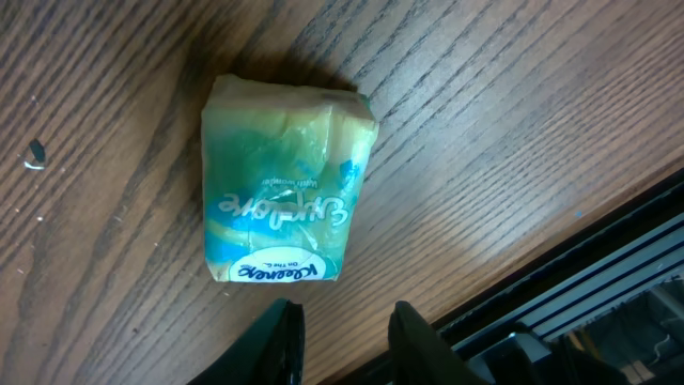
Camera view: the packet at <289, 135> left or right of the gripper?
Left, no doubt.
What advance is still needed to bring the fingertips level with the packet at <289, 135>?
Something like 2.5 cm.
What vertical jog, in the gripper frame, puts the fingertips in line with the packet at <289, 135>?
The gripper should go 4.3 cm up.
